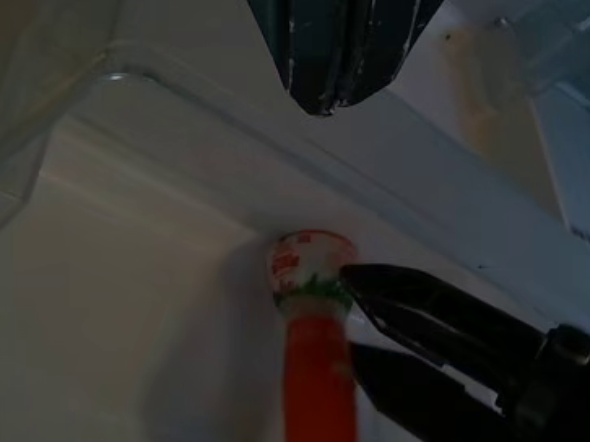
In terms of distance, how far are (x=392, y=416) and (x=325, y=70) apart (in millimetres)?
178

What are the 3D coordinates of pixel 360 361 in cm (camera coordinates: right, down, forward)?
(2.5, 5.4, 25.3)

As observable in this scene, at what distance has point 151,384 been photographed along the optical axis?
0.767 feet

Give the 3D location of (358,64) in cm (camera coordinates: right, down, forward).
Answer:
(0.8, -2.0, 8.3)

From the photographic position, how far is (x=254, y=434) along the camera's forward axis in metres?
0.26

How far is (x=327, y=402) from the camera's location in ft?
0.81

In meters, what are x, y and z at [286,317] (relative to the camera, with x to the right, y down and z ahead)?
(-0.004, 0.040, 0.272)

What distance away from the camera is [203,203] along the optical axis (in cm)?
27.0

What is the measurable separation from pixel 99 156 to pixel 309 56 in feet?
0.57

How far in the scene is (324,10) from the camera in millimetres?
78

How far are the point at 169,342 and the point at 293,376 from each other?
5.0 cm

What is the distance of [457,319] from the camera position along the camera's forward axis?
0.764 ft

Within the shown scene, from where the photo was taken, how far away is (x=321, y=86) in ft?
0.28

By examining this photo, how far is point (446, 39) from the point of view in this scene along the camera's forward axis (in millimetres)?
588

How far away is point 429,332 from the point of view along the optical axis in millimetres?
237
